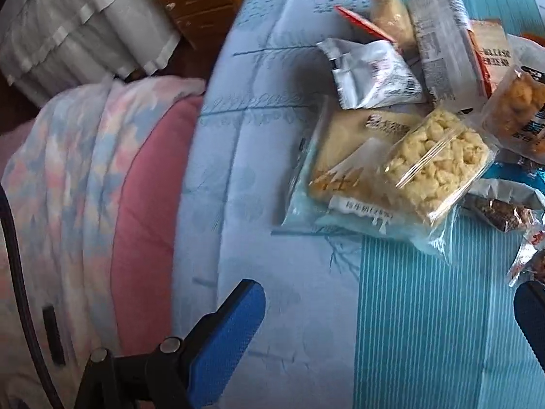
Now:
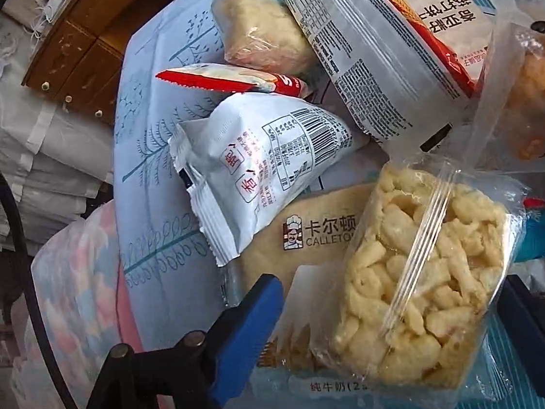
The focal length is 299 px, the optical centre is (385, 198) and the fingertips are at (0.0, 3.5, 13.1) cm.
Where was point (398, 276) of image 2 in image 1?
[428, 149]
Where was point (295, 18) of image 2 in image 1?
[413, 19]
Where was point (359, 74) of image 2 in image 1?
[439, 64]
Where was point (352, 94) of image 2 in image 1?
[431, 72]
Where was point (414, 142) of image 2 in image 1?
[453, 108]
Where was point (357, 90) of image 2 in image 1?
[434, 71]
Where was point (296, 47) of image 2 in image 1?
[409, 35]
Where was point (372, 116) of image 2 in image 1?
[437, 86]
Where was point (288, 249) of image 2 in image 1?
[368, 127]
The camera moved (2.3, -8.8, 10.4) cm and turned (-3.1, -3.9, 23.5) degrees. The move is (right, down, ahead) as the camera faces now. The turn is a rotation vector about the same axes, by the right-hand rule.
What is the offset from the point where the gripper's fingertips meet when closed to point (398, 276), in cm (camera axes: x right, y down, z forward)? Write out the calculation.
Match in image 1: (428, 149)
Lens distortion: small
Without the rotation = (428, 149) rotated by (3.1, 3.9, -23.5) degrees = (422, 114)
Shift in y = 114 - 276 = -162 px
Pixels from centre = 114 - 198 = -84 px
Depth = (focal length × move down - pixels from centre × move ahead) / shift = (299 × (-8.8) - (-84) × 10.4) / (-162) = (-2631.2 - (-873.6)) / (-162) = -1757.6 / (-162) = 10.8 cm
Right of the camera = (x - centre x) × depth / focal length = (398 - 385) × 10.8 / 299 = 0.5 cm
Down from the camera = (y - centre y) × depth / focal length = (276 - 198) × 10.8 / 299 = 2.8 cm
Offset = (right, down, depth) - fingertips = (0.5, 2.8, 10.8) - (0.0, 3.5, 13.1) = (0.5, -0.7, -2.3) cm
Would the fingertips close on that exact spot? maybe
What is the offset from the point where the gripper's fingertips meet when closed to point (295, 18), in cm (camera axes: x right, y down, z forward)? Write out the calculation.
Match in image 1: (413, 19)
Lens distortion: too large to triangulate
Depth ≈ 15.6 cm
Right of the camera ≈ -5.7 cm
Down from the camera ≈ -11.3 cm
Offset = (right, down, depth) - fingertips = (-5.7, -11.3, 15.6) - (0.0, 3.5, 13.1) = (-5.7, -14.8, 2.5) cm
Would the fingertips close on that exact spot? no
